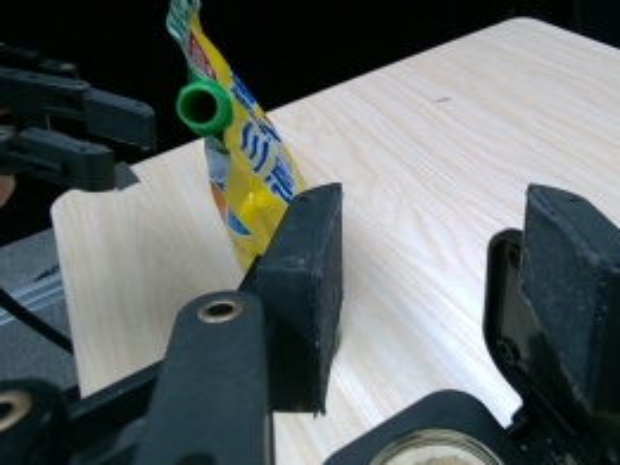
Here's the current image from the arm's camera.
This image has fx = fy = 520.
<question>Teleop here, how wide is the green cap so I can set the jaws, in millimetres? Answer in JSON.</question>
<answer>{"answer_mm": 21}</answer>
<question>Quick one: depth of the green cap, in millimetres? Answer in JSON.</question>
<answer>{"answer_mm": 201}</answer>
